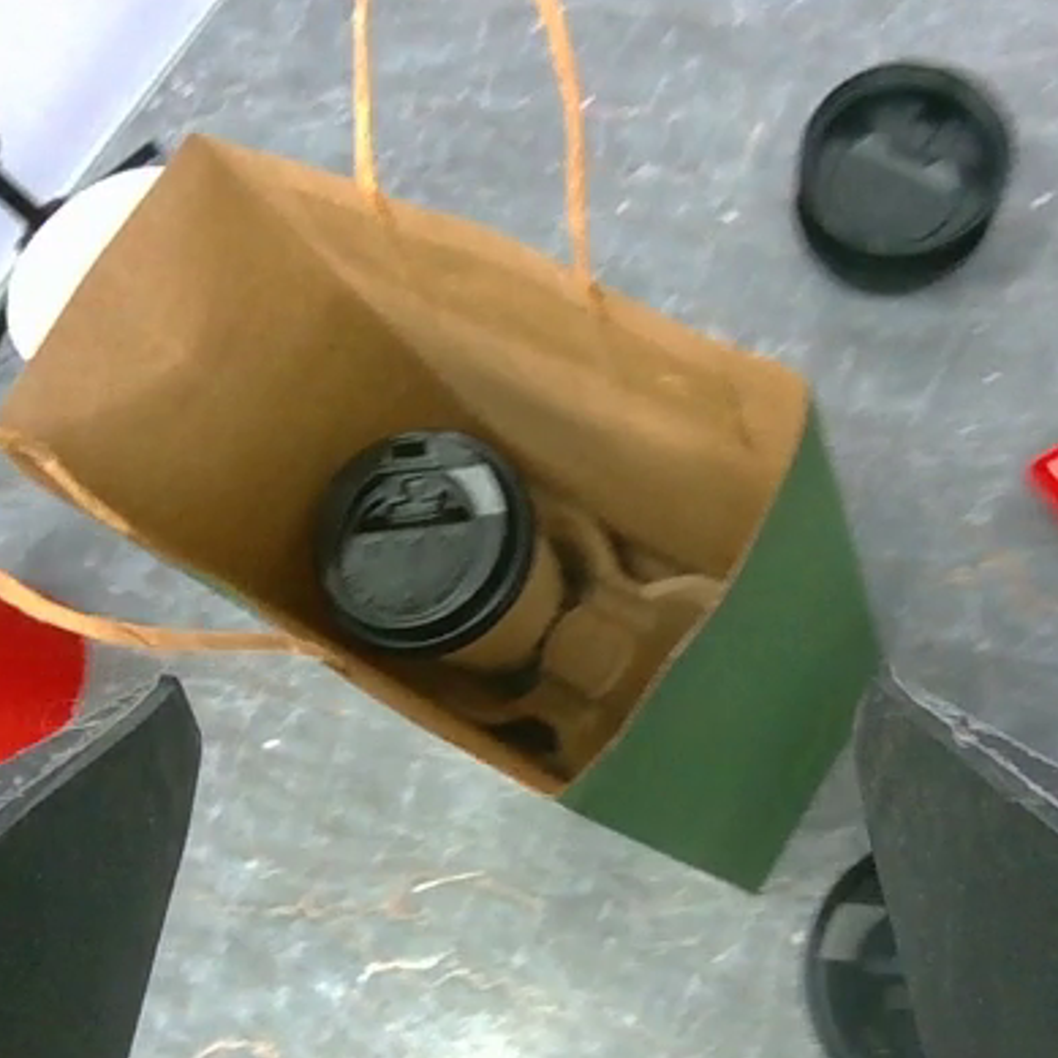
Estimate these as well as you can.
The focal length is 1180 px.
What's the depth of the black lid at <904, 153> in this frame? (in centimetres) Tell me briefly.
It's 53.4 centimetres away.
Am I right that the black lid at <904, 153> is wider than 5 centimetres? Return a boolean.
True
what is distance of the bag to the camera
(in centimetres) Tell me briefly.
That's 41.7 centimetres.
